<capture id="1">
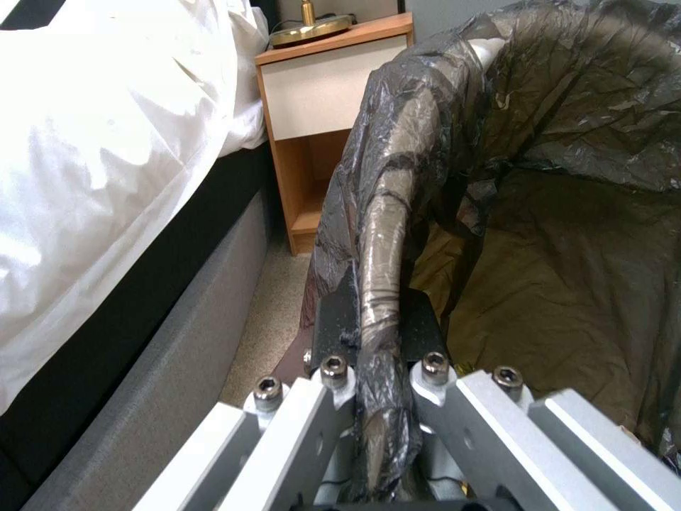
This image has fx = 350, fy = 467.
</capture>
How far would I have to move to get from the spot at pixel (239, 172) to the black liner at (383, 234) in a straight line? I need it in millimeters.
roughly 787 millimeters
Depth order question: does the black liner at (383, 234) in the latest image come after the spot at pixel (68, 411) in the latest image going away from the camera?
no
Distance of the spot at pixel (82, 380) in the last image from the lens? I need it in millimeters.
roughly 447 millimeters
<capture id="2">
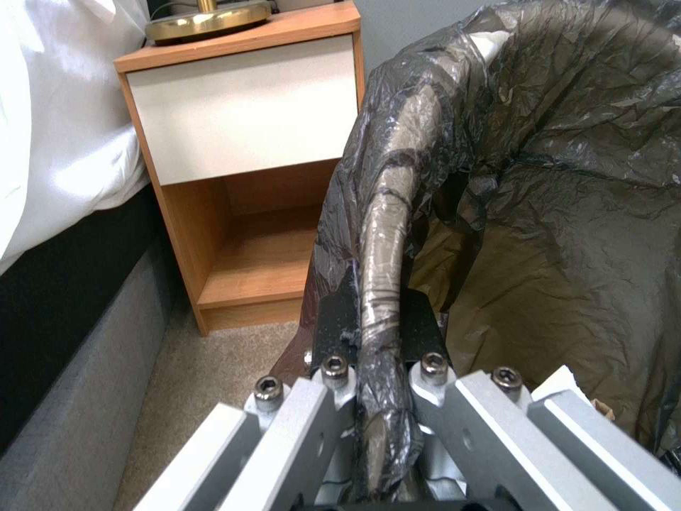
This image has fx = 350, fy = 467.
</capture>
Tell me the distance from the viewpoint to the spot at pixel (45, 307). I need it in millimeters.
roughly 426 millimeters
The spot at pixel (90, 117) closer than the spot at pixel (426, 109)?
no
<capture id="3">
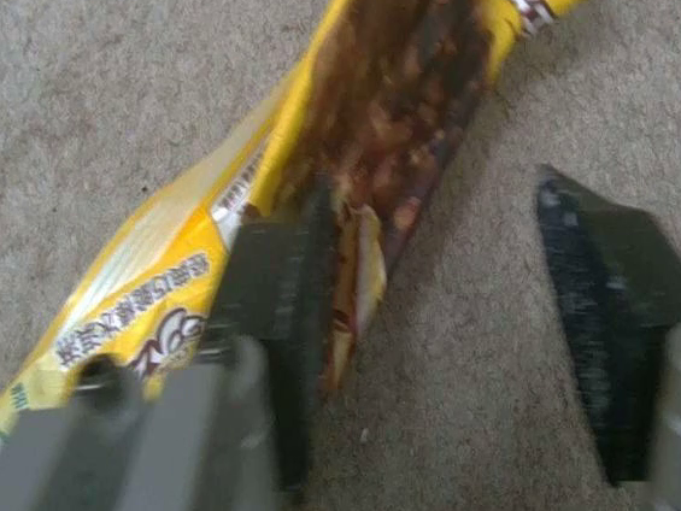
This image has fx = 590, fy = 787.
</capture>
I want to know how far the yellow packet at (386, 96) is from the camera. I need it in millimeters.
roughly 133 millimeters
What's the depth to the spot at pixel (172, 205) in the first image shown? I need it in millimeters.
roughly 535 millimeters
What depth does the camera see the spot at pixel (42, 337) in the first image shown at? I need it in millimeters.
roughly 370 millimeters
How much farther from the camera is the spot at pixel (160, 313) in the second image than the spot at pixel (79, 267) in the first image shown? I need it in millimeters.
354 millimeters
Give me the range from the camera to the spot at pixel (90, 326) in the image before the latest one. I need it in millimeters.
roughly 513 millimeters
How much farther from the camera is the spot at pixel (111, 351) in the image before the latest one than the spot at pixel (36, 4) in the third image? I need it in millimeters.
365 millimeters
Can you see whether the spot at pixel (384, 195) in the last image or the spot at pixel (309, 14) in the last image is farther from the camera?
the spot at pixel (309, 14) in the last image
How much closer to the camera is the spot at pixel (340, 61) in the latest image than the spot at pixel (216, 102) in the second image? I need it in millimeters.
440 millimeters
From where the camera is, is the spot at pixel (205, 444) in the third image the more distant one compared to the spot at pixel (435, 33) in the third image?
no
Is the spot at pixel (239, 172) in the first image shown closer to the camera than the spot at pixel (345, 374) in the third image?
no
